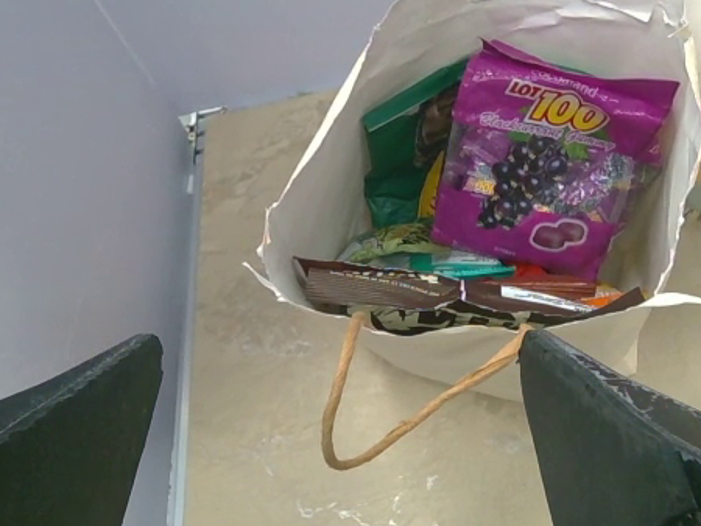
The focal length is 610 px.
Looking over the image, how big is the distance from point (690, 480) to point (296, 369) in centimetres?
51.9

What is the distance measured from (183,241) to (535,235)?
0.438 m

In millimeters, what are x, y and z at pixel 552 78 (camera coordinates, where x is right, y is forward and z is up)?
(131, 383, 120)

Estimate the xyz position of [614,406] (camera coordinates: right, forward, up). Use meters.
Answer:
(0.042, 0.094, -0.023)

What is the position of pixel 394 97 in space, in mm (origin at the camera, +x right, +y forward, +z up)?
(32, 425, 118)

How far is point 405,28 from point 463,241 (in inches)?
6.49

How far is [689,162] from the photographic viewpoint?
0.954 ft

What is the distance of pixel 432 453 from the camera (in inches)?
20.15

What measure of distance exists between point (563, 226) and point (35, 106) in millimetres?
429

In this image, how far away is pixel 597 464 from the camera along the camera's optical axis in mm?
101

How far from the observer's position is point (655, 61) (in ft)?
1.208

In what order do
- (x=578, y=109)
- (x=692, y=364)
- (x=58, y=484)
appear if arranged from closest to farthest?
(x=58, y=484), (x=578, y=109), (x=692, y=364)

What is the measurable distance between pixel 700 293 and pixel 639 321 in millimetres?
291

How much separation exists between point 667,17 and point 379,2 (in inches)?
14.70

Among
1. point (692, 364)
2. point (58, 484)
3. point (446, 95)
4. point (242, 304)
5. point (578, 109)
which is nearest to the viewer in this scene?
point (58, 484)

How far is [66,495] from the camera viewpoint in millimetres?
103

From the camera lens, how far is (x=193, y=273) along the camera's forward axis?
2.165ft

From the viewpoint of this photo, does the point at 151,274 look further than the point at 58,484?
Yes

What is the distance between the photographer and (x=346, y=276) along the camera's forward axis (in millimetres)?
319

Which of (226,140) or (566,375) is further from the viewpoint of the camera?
(226,140)

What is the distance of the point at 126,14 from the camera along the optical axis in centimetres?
64.4

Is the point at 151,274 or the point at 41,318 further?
the point at 151,274

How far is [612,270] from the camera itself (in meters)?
0.472
